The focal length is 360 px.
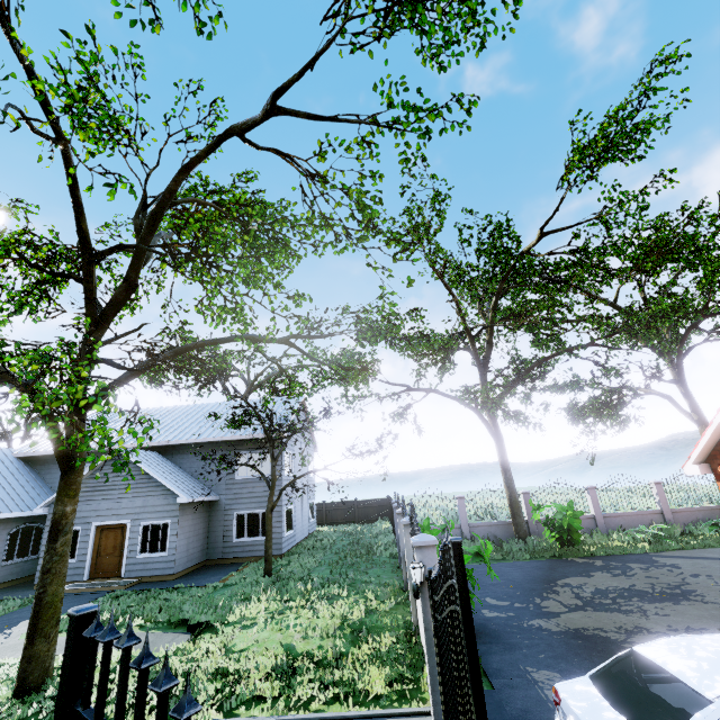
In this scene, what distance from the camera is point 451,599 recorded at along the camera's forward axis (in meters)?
3.87

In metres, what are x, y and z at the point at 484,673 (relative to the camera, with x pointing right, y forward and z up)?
(2.36, 6.84, -5.95)

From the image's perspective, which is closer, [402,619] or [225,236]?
[225,236]

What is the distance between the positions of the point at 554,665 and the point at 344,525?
77.7 ft

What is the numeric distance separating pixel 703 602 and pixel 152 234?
55.3 feet

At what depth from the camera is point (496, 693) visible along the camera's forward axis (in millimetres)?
6090

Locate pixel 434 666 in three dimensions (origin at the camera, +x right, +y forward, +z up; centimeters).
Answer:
(114, 547, -466)

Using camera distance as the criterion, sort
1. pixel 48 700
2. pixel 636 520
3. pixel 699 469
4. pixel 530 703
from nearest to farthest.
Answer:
pixel 530 703 < pixel 48 700 < pixel 699 469 < pixel 636 520

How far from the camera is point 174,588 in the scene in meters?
13.5

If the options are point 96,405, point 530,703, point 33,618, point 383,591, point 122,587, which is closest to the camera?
point 96,405

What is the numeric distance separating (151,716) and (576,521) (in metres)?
14.9

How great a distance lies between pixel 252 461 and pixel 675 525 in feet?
68.0

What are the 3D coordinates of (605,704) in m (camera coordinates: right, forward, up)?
(2.66, 3.89, -3.73)

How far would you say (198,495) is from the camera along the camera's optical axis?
16984 mm

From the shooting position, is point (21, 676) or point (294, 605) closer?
point (21, 676)

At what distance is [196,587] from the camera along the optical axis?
13.7 meters

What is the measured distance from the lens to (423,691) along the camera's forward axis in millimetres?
6406

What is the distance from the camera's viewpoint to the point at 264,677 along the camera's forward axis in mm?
7055

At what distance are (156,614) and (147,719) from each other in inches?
213

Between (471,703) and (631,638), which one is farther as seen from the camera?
(631,638)

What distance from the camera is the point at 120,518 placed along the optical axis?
1592 centimetres

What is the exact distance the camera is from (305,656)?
7695mm

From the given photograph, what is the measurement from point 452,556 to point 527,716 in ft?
14.7
